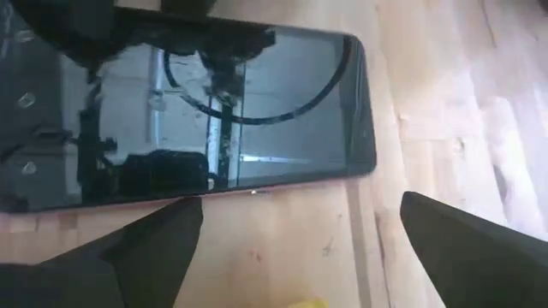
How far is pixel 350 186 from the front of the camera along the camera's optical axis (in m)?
0.145

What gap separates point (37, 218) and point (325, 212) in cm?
11.4

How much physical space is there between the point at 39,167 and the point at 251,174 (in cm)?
7.5

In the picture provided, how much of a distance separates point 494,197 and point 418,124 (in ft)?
0.246

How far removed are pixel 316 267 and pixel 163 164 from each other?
8.1 centimetres

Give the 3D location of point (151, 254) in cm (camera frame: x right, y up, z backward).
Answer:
(-3.2, -2.5, -7.1)

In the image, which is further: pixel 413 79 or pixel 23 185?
pixel 413 79

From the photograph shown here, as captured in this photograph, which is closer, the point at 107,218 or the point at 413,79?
the point at 107,218

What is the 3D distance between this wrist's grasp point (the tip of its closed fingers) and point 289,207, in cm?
2.2

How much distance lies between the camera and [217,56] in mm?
124

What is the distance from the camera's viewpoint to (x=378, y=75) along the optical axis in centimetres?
17.8

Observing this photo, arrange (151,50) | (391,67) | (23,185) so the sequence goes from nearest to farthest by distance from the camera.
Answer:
1. (23,185)
2. (151,50)
3. (391,67)

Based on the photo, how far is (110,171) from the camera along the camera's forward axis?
10.1 cm

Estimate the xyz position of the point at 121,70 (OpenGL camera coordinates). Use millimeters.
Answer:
(-61, 34, -110)

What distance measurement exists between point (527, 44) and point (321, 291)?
331mm

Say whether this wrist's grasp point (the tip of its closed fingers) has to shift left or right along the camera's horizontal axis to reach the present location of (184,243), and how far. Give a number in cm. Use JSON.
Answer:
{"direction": "left", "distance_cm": 4.0}

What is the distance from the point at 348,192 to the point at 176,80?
9.8cm

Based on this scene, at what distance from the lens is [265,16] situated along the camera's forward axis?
0.156 m

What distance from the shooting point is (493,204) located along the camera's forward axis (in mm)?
185

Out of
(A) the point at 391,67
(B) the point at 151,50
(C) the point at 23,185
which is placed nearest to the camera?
(C) the point at 23,185

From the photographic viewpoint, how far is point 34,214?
3.67 inches

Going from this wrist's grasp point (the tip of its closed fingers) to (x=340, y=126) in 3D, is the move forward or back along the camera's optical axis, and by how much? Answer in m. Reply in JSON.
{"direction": "forward", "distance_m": 0.031}

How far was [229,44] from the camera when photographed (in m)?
0.128

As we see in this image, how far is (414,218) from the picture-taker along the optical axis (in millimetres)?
98

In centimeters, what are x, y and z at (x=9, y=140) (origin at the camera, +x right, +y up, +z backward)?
(-9.0, 0.5, -9.3)

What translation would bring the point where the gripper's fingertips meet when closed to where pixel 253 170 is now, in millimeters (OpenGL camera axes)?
(-20, 12, -10)

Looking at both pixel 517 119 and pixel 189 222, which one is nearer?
pixel 189 222
